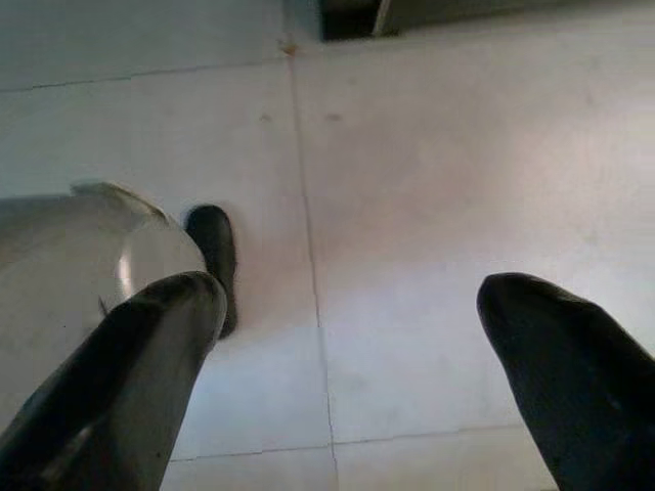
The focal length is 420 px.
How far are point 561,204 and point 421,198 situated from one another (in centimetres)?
21.5

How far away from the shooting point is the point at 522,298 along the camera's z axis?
0.09 meters

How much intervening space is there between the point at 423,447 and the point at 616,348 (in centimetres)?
66.9

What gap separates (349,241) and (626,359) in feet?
1.88

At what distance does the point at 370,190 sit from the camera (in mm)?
628

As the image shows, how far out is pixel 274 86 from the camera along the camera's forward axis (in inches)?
24.74

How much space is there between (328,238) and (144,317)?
56.5 cm

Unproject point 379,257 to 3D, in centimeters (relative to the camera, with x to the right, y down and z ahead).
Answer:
(8.3, 2.3, 63.4)

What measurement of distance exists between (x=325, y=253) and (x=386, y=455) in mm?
333

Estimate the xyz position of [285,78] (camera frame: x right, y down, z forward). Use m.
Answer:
(-0.061, -0.249, 0.627)

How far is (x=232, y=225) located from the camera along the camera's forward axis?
0.63 metres

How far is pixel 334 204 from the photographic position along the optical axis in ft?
2.07

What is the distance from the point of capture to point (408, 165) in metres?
0.62

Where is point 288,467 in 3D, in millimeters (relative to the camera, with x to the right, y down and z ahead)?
(-57, 351, 640)

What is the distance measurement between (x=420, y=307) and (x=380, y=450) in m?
0.23

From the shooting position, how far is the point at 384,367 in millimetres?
643

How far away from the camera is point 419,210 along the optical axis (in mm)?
626

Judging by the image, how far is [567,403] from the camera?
2.82 inches
